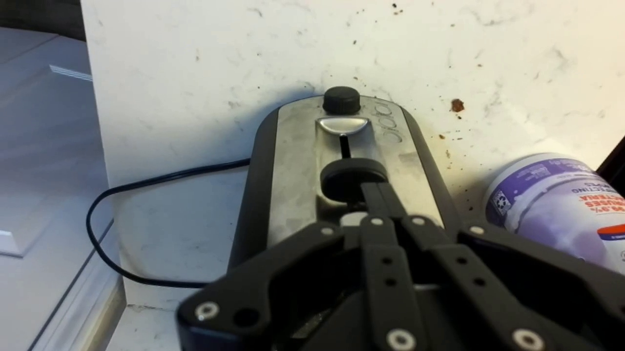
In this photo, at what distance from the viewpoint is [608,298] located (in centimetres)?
9.0

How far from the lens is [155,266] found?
0.44m

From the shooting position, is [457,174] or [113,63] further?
[457,174]

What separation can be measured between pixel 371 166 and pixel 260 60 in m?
0.16

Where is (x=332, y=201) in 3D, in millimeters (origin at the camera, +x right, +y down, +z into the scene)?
(10, 14, 193)

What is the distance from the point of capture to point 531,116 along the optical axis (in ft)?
1.05

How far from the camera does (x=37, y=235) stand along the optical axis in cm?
56.8

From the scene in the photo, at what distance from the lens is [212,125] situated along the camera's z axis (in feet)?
1.08

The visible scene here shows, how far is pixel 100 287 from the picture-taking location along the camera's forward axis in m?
0.51

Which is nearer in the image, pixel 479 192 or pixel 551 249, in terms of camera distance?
pixel 551 249

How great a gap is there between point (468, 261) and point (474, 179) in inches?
11.23

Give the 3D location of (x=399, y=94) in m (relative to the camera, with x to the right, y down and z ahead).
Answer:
(0.073, -0.071, 0.310)

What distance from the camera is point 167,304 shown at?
481 millimetres

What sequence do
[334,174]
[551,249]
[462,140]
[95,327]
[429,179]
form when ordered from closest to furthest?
[551,249], [334,174], [429,179], [462,140], [95,327]

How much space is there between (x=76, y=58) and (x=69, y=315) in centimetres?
84.0

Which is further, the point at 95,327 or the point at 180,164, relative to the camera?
the point at 95,327

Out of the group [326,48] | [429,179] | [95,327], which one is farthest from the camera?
[95,327]

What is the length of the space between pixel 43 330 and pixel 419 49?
1.831 feet

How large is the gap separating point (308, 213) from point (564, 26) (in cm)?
25.9

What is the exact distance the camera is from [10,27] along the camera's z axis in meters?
1.09

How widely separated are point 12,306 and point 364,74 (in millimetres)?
552

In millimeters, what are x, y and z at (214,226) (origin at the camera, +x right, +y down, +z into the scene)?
(-113, 57, 402)

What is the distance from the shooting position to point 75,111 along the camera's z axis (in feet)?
2.75
